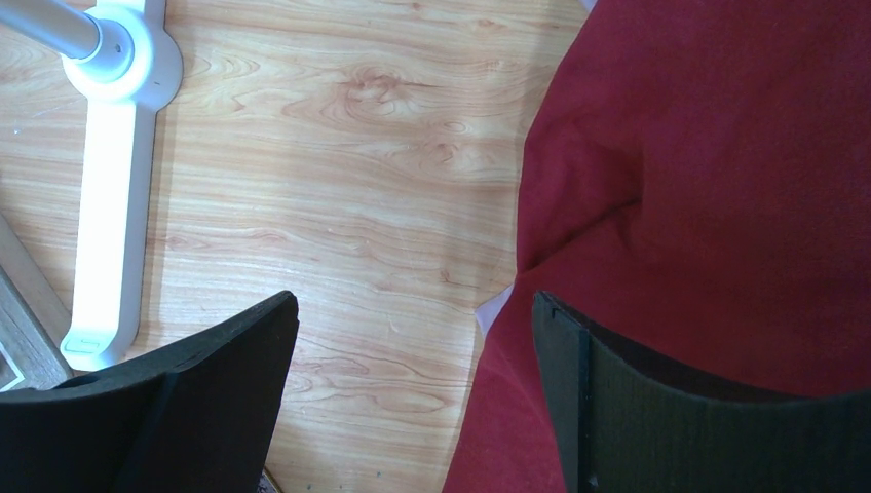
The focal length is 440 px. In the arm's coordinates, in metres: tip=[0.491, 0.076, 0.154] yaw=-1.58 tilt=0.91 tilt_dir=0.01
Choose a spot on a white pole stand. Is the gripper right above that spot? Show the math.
White pole stand: at (107, 196)
Going straight down, the gripper lands at: (429, 284)
Gap right in the picture ≈ -0.193 m
Gap up in the picture ≈ 0.052 m
Picture right, in the arm's axes = (cos(yaw), sin(yaw)) = (cos(-1.58), sin(-1.58)) = (-0.009, -1.000)
Picture up, in the arm's axes = (-sin(yaw), cos(yaw)) = (1.000, -0.009)
Move = gap right × picture right + gap up × picture up = -0.193 × (-0.009, -1.000) + 0.052 × (1.000, -0.009) = (0.054, 0.193) m
New position = tip + move = (0.491, 0.076) + (0.054, 0.193) = (0.545, 0.269) m
Distance to move = √(0.054² + 0.193²) = 0.200 m
Lined up (within 0.02 m)? 0.200 ≥ 0.02, so no
